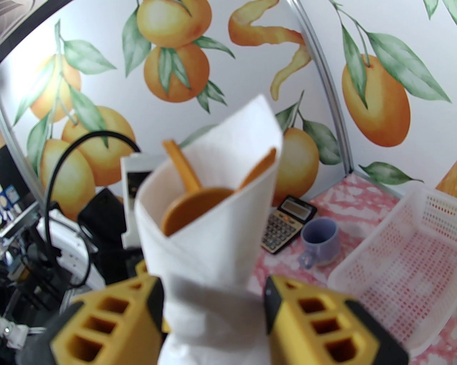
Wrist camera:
| the spoon at pixel (192, 210) depth along approach from the jaw tips | 0.6 inches |
| TCP correction for the spoon at pixel (192, 210) | left: 0.4 inches; up: 1.2 inches |
